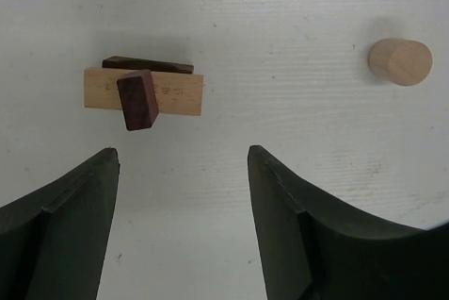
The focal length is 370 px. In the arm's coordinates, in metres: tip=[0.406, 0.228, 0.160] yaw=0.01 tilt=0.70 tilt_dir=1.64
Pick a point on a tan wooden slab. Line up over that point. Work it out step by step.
Tan wooden slab: pixel (178, 91)
Going straight down, the gripper lands at: (194, 112)
Offset right in the picture ≈ -0.010 m
Offset up in the picture ≈ 0.013 m
Picture right, in the arm's axes = (cos(yaw), sin(yaw)) = (cos(0.01), sin(0.01)) = (1.000, 0.010)
Picture up, in the arm's axes = (-sin(yaw), cos(yaw)) = (-0.010, 1.000)
Move = offset right · picture right + offset up · picture up = -0.010 · (1.000, 0.010) + 0.013 · (-0.010, 1.000) = (-0.010, 0.013) m
Target = tip + move = (0.406, 0.228) + (-0.010, 0.013) = (0.396, 0.241) m
Length of the move = √((-0.010)² + 0.013²) = 0.016 m
Lined up already (within 0.02 m)? 0.016 < 0.02, so yes
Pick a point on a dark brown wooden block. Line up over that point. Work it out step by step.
Dark brown wooden block: pixel (115, 61)
Going straight down, the gripper lands at: (194, 112)
Offset right in the picture ≈ -0.053 m
Offset up in the picture ≈ 0.032 m
Picture right, in the arm's axes = (cos(yaw), sin(yaw)) = (cos(0.01), sin(0.01)) = (1.000, 0.010)
Picture up, in the arm's axes = (-sin(yaw), cos(yaw)) = (-0.010, 1.000)
Move = offset right · picture right + offset up · picture up = -0.053 · (1.000, 0.010) + 0.032 · (-0.010, 1.000) = (-0.053, 0.031) m
Target = tip + move = (0.406, 0.228) + (-0.053, 0.031) = (0.353, 0.259) m
Length of the move = √((-0.053)² + 0.031²) = 0.061 m
Lined up already (within 0.02 m)? 0.061 ≥ 0.02, so no
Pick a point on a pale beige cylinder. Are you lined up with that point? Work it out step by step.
Pale beige cylinder: pixel (402, 61)
Going straight down, the gripper lands at: (194, 112)
Offset right in the picture ≈ 0.132 m
Offset up in the picture ≈ 0.030 m
Picture right, in the arm's axes = (cos(yaw), sin(yaw)) = (cos(0.01), sin(0.01)) = (1.000, 0.010)
Picture up, in the arm's axes = (-sin(yaw), cos(yaw)) = (-0.010, 1.000)
Move = offset right · picture right + offset up · picture up = 0.132 · (1.000, 0.010) + 0.030 · (-0.010, 1.000) = (0.132, 0.031) m
Target = tip + move = (0.406, 0.228) + (0.132, 0.031) = (0.538, 0.259) m
Length of the move = √(0.132² + 0.031²) = 0.136 m
Lined up (within 0.02 m)? 0.136 ≥ 0.02, so no
